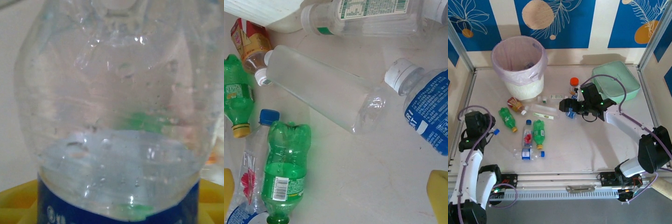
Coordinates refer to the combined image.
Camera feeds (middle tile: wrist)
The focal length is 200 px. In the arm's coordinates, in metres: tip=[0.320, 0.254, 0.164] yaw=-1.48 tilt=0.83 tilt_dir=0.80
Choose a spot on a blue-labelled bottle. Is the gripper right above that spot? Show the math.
Blue-labelled bottle: at (446, 116)
Spot straight below the gripper: (409, 154)
Error right in the image ≈ 0.042 m
Error up in the image ≈ 0.034 m
Image right, in the arm's axes = (cos(yaw), sin(yaw)) = (cos(-1.48), sin(-1.48)) = (0.091, -0.996)
Image up, in the arm's axes = (-sin(yaw), cos(yaw)) = (0.996, 0.091)
Move = error right * image right + error up * image up = 0.042 * (0.091, -0.996) + 0.034 * (0.996, 0.091) = (0.038, -0.039) m
Goal = tip + move = (0.320, 0.254) + (0.038, -0.039) = (0.358, 0.215) m
Length of the move = sqrt(0.038^2 + (-0.039)^2) = 0.054 m
Lined up (within 0.02 m)? 0.054 >= 0.02, so no
